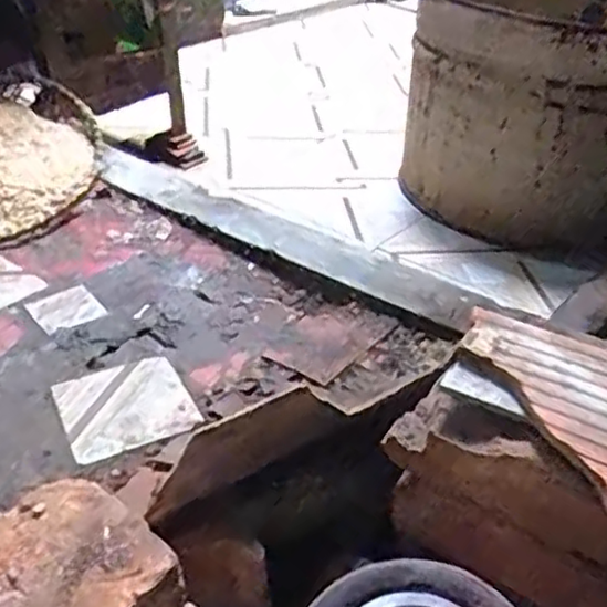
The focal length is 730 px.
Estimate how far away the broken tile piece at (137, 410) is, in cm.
78.7
